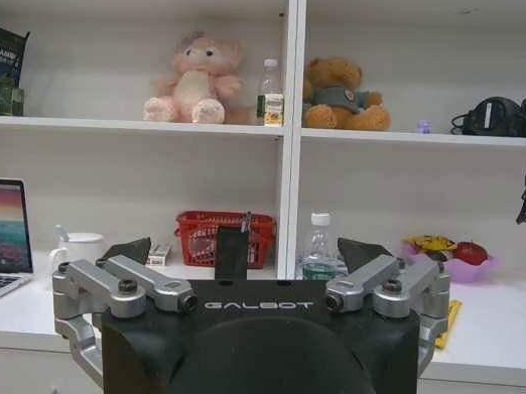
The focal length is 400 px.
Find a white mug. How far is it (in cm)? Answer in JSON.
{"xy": [84, 245], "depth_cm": 77.2}
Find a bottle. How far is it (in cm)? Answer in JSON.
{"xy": [269, 111], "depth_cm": 92.8}
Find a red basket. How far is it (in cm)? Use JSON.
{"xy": [198, 225], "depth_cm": 96.1}
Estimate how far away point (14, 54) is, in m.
1.14
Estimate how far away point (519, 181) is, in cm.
108.6
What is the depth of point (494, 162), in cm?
109.5
